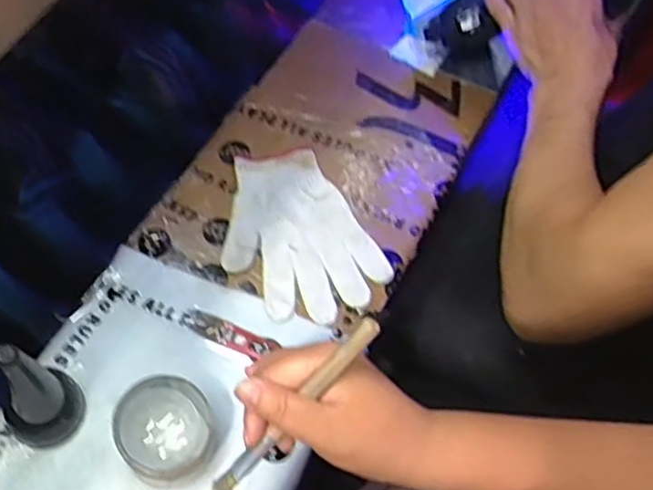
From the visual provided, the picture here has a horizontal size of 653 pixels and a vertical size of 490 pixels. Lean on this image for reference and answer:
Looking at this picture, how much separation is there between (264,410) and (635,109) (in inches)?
20.56

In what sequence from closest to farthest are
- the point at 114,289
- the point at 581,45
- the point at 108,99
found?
the point at 114,289 → the point at 581,45 → the point at 108,99

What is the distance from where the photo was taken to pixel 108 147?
0.749 m

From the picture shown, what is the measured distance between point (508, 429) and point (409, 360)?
0.447 m

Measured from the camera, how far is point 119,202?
72.9 centimetres

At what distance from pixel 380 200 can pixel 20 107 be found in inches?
16.64

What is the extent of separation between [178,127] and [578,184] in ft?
1.394

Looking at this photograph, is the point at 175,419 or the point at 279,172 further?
the point at 279,172

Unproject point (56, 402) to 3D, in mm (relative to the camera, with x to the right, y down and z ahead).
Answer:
(-223, 130, 487)

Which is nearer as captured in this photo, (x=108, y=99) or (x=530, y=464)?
(x=530, y=464)

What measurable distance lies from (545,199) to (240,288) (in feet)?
0.904

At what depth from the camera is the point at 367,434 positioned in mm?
368

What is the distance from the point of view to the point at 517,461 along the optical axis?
0.385 metres

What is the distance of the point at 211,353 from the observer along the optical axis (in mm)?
582

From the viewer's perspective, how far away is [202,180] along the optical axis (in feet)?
2.255

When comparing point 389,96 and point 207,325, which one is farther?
point 389,96

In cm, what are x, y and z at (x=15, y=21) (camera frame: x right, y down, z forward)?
(-15.6, -11.2, 30.7)

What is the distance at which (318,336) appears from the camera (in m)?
0.609

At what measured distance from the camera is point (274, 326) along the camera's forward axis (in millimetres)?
608

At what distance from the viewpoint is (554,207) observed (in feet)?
1.930

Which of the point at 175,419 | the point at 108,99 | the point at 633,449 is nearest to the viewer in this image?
the point at 633,449

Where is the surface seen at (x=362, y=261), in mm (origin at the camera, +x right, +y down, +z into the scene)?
(29, 19, 660)

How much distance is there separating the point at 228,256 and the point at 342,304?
12.1cm
